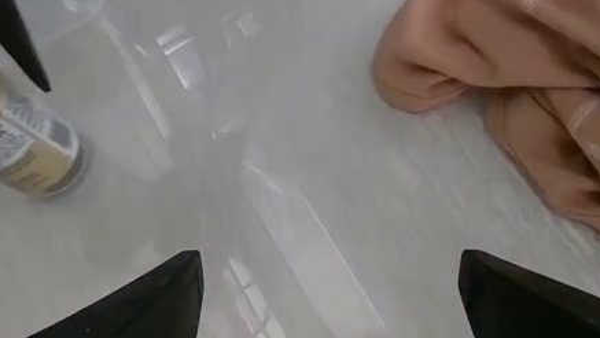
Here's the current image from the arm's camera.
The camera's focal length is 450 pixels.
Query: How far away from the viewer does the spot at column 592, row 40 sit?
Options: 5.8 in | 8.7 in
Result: 8.7 in
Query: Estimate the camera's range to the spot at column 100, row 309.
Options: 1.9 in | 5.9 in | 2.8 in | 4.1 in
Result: 2.8 in
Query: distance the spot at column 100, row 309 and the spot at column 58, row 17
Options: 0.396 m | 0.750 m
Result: 0.396 m
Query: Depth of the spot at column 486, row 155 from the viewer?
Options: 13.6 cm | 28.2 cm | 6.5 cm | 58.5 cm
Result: 28.2 cm
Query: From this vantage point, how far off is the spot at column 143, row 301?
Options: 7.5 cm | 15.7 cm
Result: 7.5 cm
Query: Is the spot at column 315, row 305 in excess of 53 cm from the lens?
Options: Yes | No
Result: No
